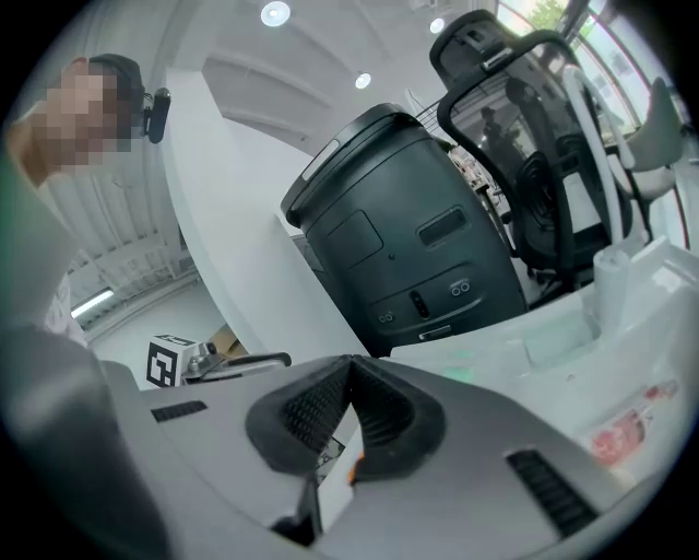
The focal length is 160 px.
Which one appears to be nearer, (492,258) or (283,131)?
(492,258)

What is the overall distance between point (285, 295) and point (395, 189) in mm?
377

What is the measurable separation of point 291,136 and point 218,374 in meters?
5.704

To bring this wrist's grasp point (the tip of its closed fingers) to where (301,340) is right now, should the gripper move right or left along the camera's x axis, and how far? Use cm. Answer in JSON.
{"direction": "left", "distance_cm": 11.2}

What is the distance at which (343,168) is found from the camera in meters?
0.395

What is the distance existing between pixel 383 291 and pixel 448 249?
8.09 inches

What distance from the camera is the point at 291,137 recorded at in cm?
376.0

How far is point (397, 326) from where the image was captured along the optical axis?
0.489 m

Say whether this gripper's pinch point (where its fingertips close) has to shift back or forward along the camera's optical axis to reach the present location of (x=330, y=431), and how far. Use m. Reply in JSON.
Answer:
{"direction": "back", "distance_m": 0.036}

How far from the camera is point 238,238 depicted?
359 mm

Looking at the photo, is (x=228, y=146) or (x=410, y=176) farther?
(x=228, y=146)

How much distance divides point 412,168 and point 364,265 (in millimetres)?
279

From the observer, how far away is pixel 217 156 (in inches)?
14.72

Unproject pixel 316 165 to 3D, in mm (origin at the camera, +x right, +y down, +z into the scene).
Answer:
(-85, -275, 357)

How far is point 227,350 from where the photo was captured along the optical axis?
1.211 metres

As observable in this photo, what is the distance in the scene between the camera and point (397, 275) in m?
0.433

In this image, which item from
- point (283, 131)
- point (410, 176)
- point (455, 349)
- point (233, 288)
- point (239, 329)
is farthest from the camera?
point (283, 131)

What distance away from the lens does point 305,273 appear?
1.541 feet

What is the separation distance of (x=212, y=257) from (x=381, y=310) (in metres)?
0.465

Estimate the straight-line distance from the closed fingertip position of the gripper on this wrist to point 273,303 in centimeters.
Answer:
31.5

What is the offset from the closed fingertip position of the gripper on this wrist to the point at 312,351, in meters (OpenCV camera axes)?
(-0.088, 0.132, 0.282)

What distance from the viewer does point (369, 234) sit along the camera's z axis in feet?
1.404

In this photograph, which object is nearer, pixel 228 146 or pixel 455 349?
pixel 455 349

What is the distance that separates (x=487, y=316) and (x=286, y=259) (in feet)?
1.875

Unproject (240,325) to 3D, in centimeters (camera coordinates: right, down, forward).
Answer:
(-24.9, 10.8, 32.6)

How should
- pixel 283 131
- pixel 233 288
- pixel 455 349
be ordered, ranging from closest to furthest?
pixel 455 349
pixel 233 288
pixel 283 131

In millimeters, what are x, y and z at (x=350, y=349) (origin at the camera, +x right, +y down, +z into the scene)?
(-2, 216, 473)
